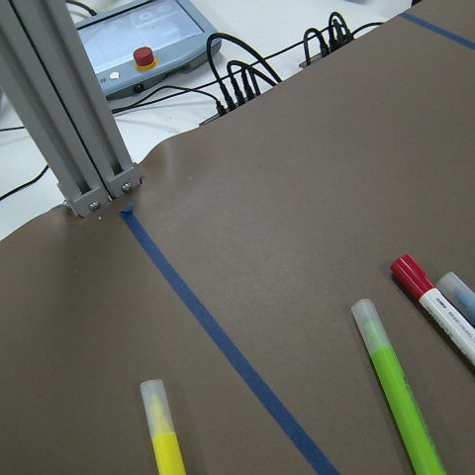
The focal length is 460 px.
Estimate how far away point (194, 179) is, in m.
0.419
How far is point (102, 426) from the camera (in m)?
0.298
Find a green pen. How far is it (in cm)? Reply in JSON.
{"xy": [420, 447], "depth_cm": 25.6}
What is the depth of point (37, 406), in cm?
31.2
